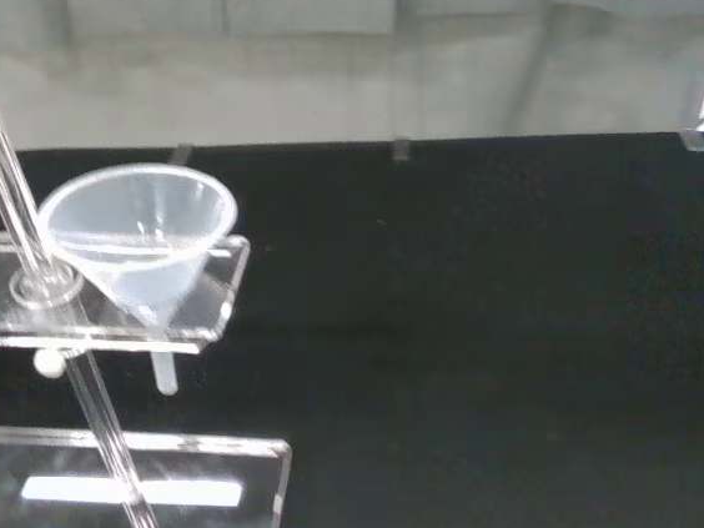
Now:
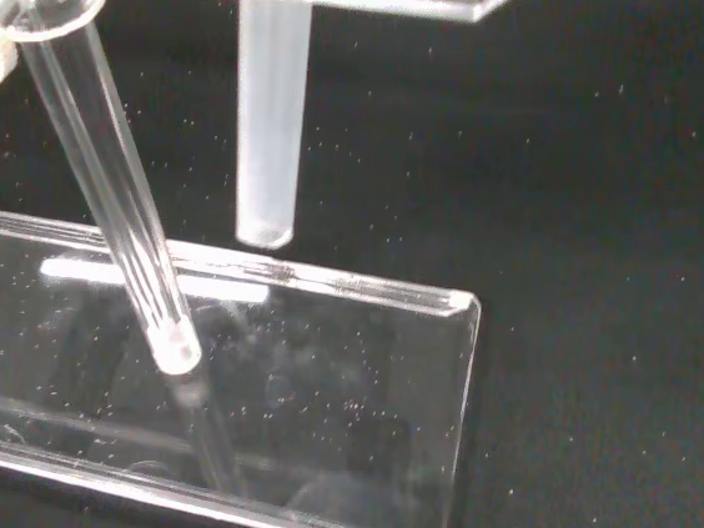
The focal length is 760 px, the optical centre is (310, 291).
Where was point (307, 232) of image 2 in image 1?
[201, 420]
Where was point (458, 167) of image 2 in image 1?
[283, 374]
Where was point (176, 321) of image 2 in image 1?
[129, 476]
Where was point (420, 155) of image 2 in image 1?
[263, 370]
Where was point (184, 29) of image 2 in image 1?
hidden
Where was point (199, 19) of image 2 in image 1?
hidden
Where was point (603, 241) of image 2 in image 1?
[357, 406]
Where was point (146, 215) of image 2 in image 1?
[110, 419]
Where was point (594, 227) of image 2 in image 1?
[353, 399]
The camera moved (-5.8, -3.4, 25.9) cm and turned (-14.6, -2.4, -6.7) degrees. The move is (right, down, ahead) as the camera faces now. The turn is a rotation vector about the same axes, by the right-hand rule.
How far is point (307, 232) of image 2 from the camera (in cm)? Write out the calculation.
Match in image 1: (201, 420)
Lens distortion: small
Without the rotation = (201, 420) rotated by (14.6, 2.4, 6.7) degrees = (231, 214)
Parallax in x = 231 - 307 = -76 px
Pixels from centre = 231 - 310 = -79 px
Depth = (focal length * move right - pixels from centre * move ahead) / parallax = (760 * (-5.8) - (-79) * 25.9) / (-76) = (-4408 - (-2046.1)) / (-76) = -2361.9 / (-76) = 31.1 cm
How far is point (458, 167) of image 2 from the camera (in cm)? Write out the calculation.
Match in image 1: (283, 374)
Lens distortion: small
Without the rotation = (283, 374) rotated by (14.6, 2.4, 6.7) degrees = (317, 178)
Parallax in x = 317 - 458 = -141 px
Pixels from centre = 317 - 310 = 7 px
Depth = (focal length * move right - pixels from centre * move ahead) / parallax = (760 * (-5.8) - 7 * 25.9) / (-141) = (-4408 - 181.3) / (-141) = -4589.3 / (-141) = 32.5 cm
